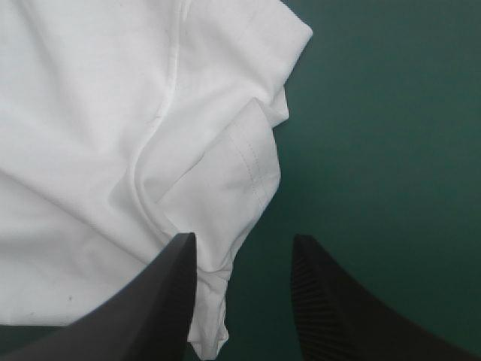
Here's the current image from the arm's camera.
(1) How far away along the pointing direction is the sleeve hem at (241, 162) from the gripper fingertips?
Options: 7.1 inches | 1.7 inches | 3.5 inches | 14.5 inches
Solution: 3.5 inches
